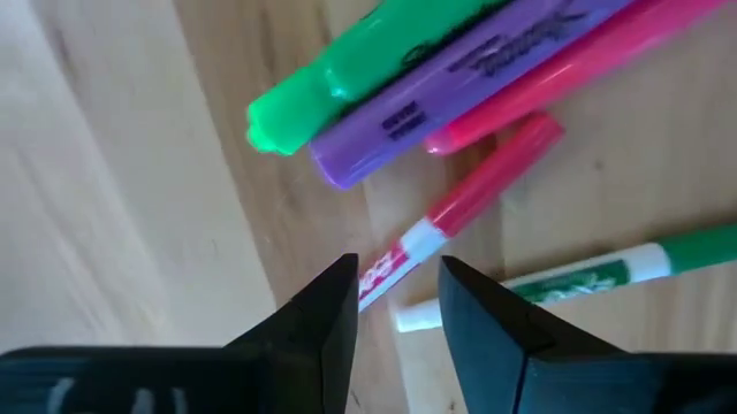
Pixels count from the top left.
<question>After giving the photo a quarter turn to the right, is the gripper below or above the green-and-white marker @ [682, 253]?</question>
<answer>above</answer>
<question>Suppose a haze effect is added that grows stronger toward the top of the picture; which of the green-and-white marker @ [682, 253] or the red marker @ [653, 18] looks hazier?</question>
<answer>the red marker</answer>
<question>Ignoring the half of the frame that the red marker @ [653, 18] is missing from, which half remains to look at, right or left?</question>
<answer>right</answer>
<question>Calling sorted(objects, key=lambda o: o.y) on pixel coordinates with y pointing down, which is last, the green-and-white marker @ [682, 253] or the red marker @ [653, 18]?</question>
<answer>the green-and-white marker</answer>
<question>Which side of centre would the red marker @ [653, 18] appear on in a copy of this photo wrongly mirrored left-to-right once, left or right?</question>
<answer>left</answer>
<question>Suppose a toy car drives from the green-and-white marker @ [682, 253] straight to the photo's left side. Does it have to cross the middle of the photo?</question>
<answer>yes</answer>
